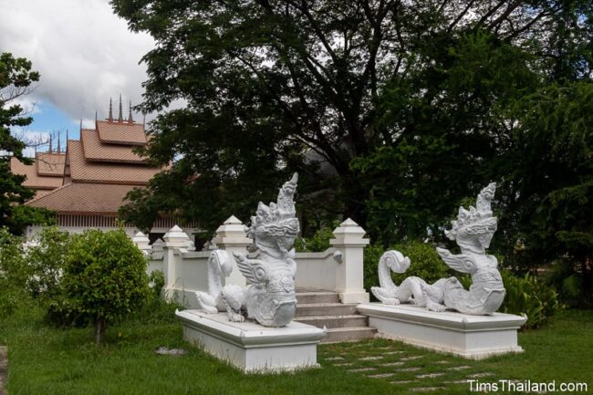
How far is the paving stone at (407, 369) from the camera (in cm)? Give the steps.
Opposite edges: (397, 371), (421, 368)
Physical size ≈ 27.5 cm
Apparent size = √((421 - 397)² + (371 - 368)²) = 24 px
Focal length ≈ 620 px
Depth = focal length · physical size / apparent size = 620 · 27.5 / 24 = 710.4 cm
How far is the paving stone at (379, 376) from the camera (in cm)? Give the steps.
Opposite edges: (367, 377), (394, 374)
Physical size ≈ 29.7 cm
Apparent size = √((394 - 367)² + (377 - 374)²) = 27 px
Depth = focal length · physical size / apparent size = 620 · 29.7 / 27 = 682.0 cm
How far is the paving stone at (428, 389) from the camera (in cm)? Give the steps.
Opposite edges: (409, 390), (444, 388)
Physical size ≈ 33.5 cm
Apparent size = √((444 - 409)² + (390 - 388)²) = 35 px
Depth = focal length · physical size / apparent size = 620 · 33.5 / 35 = 593.4 cm
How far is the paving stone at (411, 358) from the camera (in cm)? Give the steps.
Opposite edges: (399, 359), (423, 356)
Physical size ≈ 29.3 cm
Apparent size = √((423 - 399)² + (359 - 356)²) = 24 px
Depth = focal length · physical size / apparent size = 620 · 29.3 / 24 = 756.9 cm
